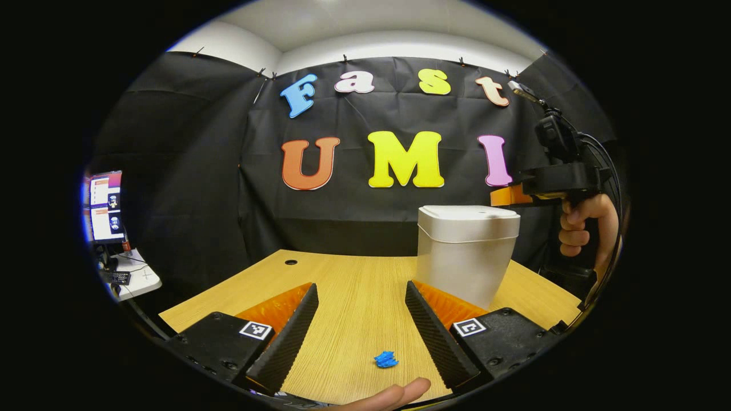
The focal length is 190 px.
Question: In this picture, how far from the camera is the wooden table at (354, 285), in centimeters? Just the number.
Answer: 51.0

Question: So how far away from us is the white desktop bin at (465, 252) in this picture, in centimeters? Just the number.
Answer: 26.3

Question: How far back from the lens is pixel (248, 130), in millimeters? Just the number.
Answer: 775

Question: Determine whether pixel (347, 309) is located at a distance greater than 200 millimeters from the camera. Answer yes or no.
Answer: yes

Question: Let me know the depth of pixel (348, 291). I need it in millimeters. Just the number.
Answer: 466

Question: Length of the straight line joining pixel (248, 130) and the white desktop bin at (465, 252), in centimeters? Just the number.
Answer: 112.1

